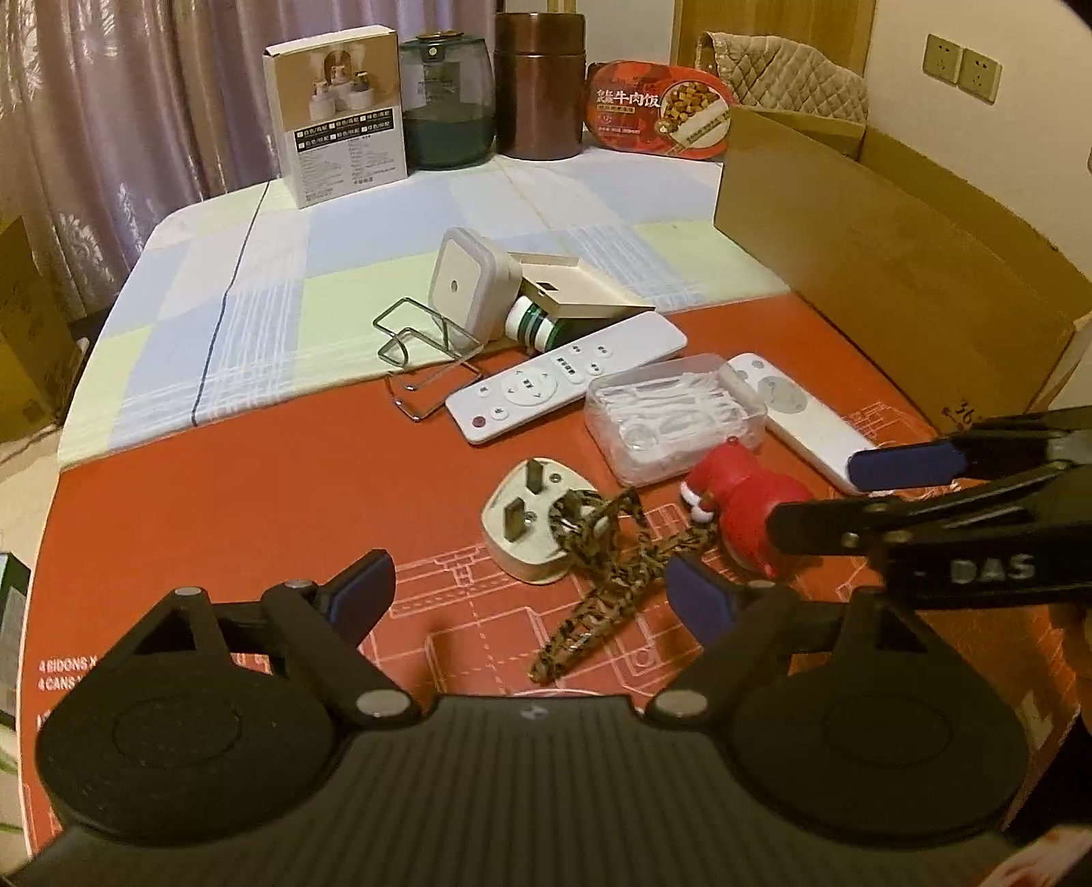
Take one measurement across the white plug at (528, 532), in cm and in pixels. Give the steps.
True size: about 5.5 cm
Opposite edges: (514, 577), (551, 460)
Size in the image = sqrt((551 - 514)^2 + (577 - 460)^2) = 123 px
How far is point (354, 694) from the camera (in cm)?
6.2
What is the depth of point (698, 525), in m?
0.23
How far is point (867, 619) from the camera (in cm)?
7.6
